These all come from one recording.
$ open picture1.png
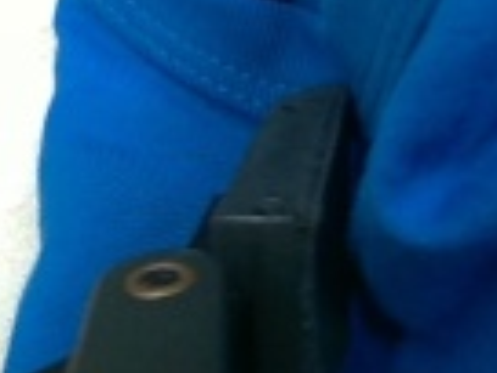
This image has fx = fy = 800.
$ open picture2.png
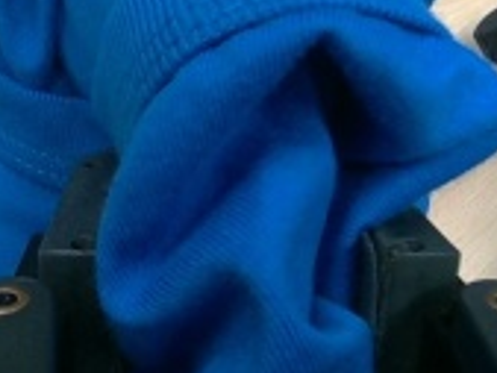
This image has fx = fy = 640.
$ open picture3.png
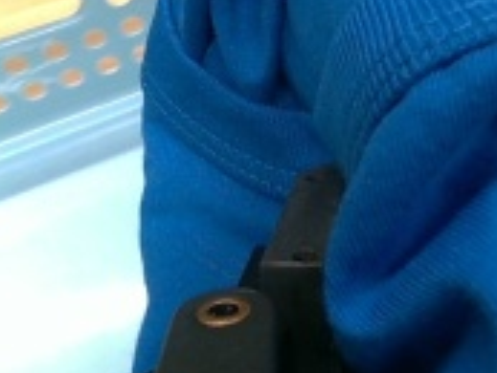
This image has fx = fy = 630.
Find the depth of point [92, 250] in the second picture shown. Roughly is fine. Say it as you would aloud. three inches
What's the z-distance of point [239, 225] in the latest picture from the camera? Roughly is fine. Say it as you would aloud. four inches
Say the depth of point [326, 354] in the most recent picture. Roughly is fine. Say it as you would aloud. three inches
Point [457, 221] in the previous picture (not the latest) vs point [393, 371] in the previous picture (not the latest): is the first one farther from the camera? yes
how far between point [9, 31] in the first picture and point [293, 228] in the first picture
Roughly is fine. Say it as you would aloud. four inches
